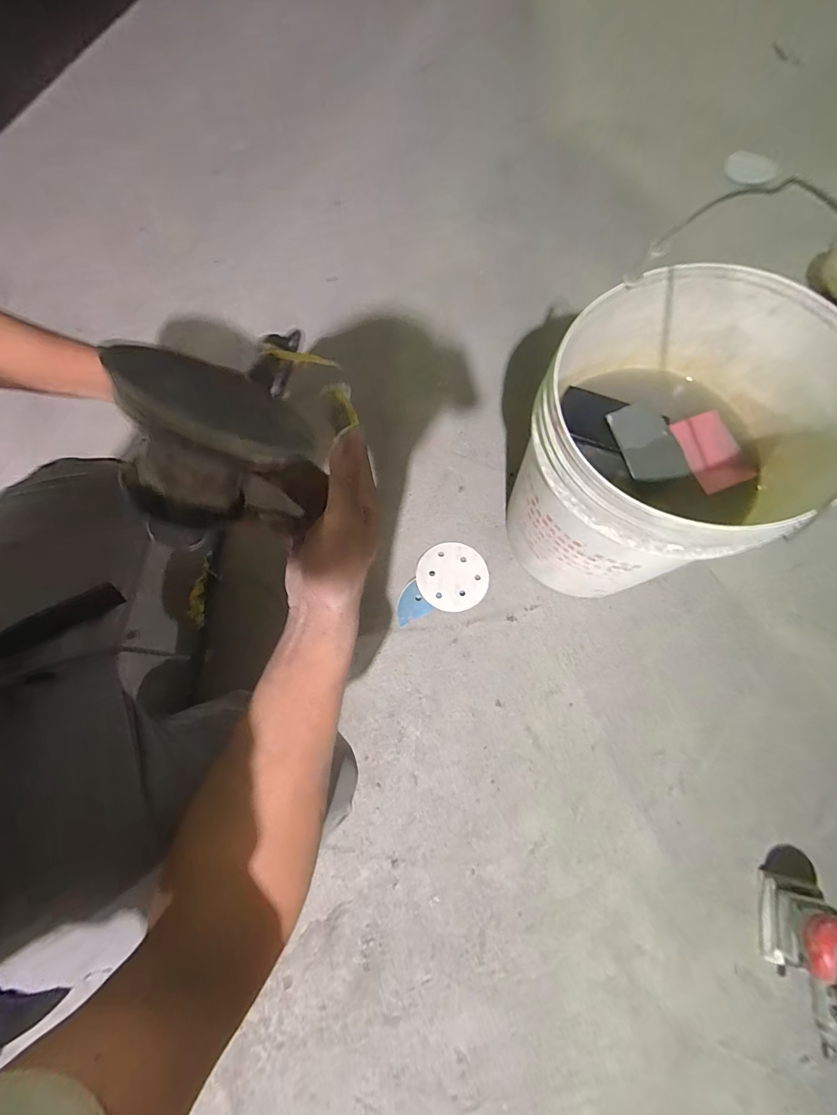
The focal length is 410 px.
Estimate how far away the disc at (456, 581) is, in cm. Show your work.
Edges: (414, 577), (489, 577)
Physical size ~ 12.5 cm
Size in pixels = 489 - 414 = 75 px
Distance = focal length * physical size / size in pixels = 410 * 12.5 / 75 = 68.3 cm
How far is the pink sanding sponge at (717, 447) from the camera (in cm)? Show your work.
Edges: (693, 415), (730, 488)
Physical size ~ 10.2 cm
Size in pixels = sqrt((730 - 693)**2 + (488 - 415)**2) = 82 px
Distance = focal length * physical size / size in pixels = 410 * 10.2 / 82 = 51.0 cm
